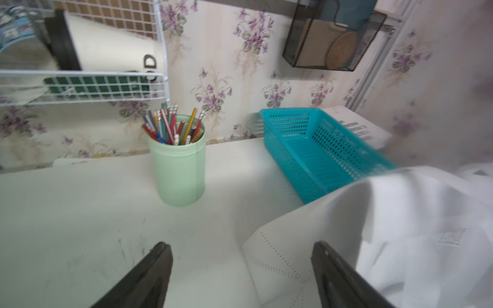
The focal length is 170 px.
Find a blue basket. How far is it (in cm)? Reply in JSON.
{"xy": [324, 158], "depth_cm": 58.2}
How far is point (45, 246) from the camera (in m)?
0.285
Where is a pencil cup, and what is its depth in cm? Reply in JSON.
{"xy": [178, 161], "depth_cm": 29.8}
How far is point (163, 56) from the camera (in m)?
0.269
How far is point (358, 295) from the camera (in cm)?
6.0
